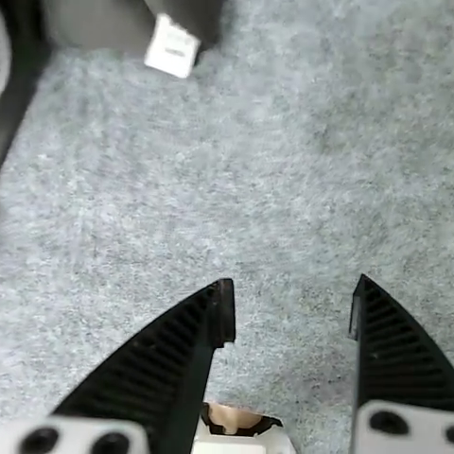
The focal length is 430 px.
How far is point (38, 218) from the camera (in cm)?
18.7
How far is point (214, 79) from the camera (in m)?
0.154
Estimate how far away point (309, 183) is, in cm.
17.6
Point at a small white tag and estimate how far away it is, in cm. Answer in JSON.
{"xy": [172, 49], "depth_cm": 12.8}
